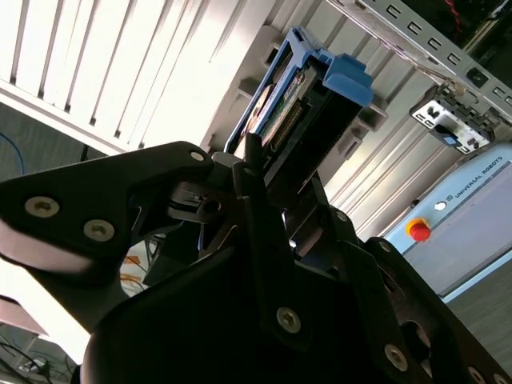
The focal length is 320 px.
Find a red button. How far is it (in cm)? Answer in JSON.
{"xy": [420, 231], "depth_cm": 49.1}
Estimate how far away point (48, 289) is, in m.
0.065
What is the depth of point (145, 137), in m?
0.495
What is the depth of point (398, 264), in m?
0.112
